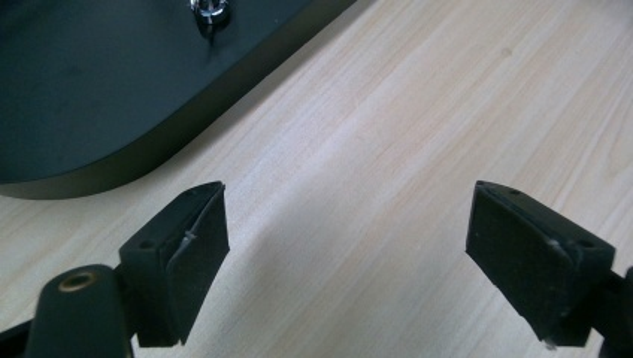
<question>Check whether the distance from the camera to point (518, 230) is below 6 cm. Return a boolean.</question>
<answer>False</answer>
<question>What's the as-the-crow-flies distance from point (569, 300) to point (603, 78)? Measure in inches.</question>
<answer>About 7.2 in.</answer>
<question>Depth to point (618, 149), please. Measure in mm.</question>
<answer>About 171 mm.</answer>
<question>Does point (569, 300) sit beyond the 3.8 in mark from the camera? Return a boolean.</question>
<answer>False</answer>
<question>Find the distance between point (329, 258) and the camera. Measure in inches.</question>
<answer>About 5.7 in.</answer>
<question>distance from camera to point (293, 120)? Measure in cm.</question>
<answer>About 15.9 cm.</answer>
